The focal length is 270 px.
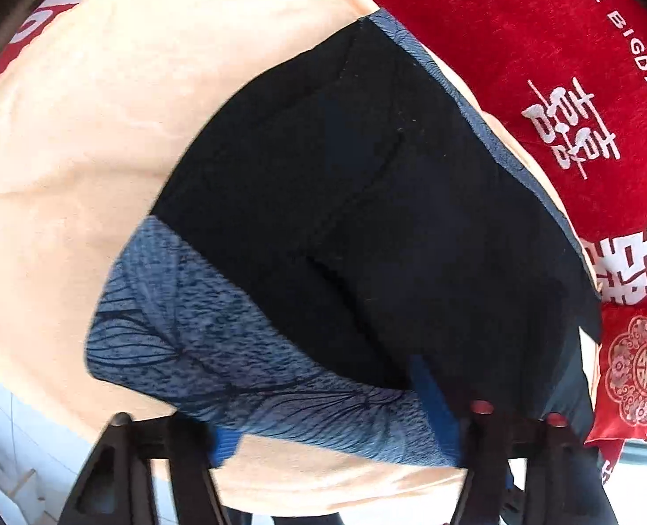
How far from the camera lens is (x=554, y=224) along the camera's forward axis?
29.8cm

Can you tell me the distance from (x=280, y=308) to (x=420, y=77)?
23.5 cm

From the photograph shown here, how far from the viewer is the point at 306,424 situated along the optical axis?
0.307ft

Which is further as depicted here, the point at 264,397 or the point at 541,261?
the point at 541,261

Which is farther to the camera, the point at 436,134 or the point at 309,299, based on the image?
the point at 436,134

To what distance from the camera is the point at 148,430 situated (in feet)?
0.203

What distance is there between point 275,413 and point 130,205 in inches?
4.30

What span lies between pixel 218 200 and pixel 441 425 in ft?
0.366

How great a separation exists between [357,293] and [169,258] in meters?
0.077

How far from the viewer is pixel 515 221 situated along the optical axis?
0.765 feet

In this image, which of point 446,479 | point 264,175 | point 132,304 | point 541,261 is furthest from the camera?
point 541,261

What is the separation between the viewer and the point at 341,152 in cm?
11.8

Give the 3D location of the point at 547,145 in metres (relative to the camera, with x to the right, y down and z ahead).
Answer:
(0.330, -0.185, 0.277)

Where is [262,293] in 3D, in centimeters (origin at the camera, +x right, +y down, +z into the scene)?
(-2.3, 1.2, 10.0)

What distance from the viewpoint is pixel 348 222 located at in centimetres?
11.7

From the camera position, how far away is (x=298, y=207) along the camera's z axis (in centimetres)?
10.8

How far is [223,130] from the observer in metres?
0.104

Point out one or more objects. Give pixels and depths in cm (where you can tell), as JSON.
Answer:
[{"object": "pants", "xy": [358, 227], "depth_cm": 11.9}, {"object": "red pouch", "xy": [637, 373]}, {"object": "peach cover", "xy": [70, 156]}]
